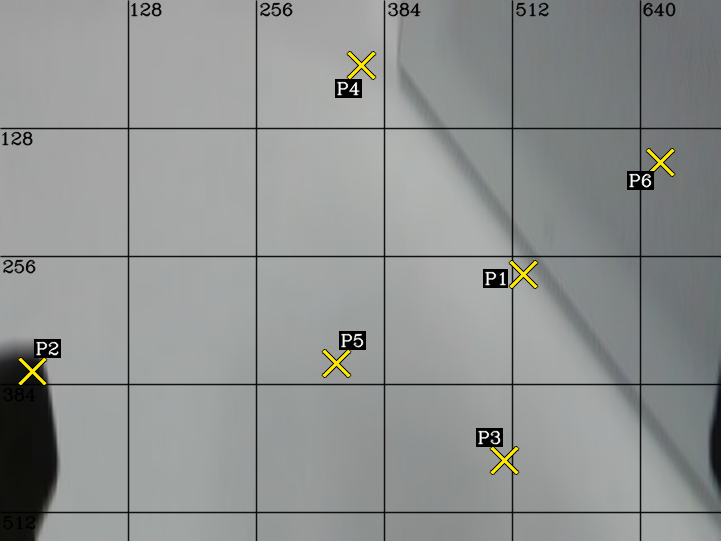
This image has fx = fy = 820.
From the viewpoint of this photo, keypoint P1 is forty-three centimetres away.
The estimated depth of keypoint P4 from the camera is fifty-two centimetres.
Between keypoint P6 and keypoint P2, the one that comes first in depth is keypoint P2.
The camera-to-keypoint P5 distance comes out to forty centimetres.
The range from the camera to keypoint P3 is thirty-seven centimetres.
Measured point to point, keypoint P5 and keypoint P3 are nine centimetres apart.
